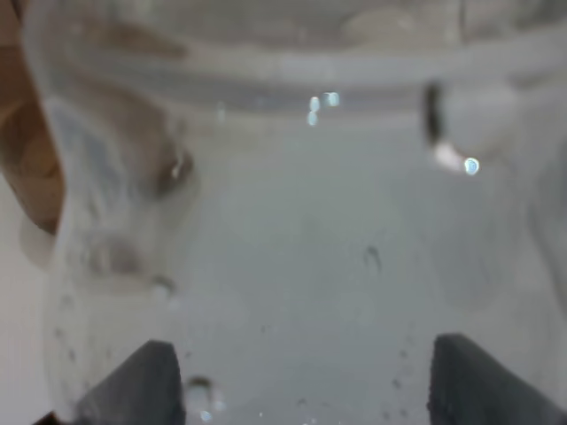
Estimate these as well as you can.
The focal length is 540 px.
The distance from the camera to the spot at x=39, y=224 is 21.0cm.
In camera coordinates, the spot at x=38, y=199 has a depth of 20.4cm.
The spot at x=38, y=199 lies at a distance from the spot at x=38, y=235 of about 1.4cm.
